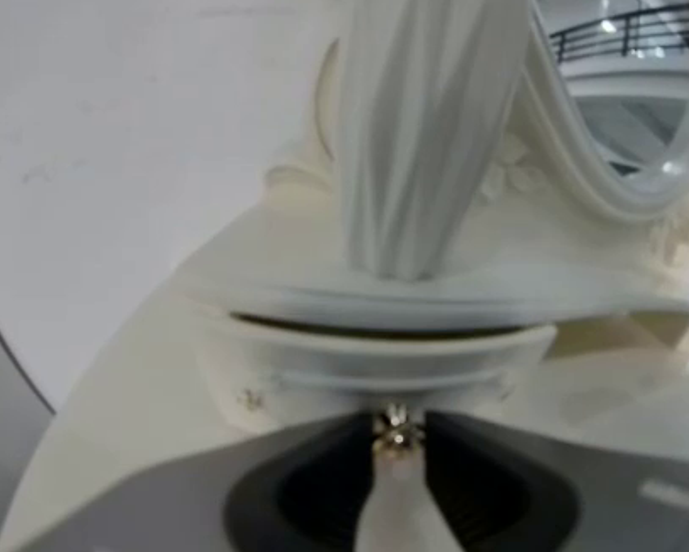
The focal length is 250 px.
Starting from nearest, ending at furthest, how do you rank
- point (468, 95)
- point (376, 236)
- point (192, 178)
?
point (468, 95) < point (376, 236) < point (192, 178)

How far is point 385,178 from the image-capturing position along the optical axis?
0.263 ft

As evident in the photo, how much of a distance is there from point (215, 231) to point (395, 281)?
0.215m

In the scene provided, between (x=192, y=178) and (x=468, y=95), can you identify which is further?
(x=192, y=178)

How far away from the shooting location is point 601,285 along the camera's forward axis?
13.8 centimetres

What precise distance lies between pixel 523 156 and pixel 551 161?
28mm

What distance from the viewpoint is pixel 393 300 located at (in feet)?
0.303

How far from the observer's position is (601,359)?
18.3 cm

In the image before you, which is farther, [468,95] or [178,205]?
[178,205]

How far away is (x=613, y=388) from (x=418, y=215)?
27.3 centimetres

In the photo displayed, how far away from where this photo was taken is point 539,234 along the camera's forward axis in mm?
214

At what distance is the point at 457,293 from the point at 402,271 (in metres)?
0.025

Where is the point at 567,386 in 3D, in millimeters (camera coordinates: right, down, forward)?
(192, 98, 159)

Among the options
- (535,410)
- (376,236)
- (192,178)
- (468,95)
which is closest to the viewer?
(468,95)

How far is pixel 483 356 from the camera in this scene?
100mm

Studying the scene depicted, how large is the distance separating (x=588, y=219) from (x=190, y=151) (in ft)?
1.340

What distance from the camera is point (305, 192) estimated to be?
0.651ft

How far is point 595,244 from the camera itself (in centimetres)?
21.5

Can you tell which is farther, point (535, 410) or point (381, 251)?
point (535, 410)

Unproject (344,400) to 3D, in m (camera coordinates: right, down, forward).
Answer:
(-0.001, 0.052, 0.101)

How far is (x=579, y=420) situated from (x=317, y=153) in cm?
29.5

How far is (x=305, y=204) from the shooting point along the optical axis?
0.652ft

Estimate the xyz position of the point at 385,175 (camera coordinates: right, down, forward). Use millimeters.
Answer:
(12, -33, 80)
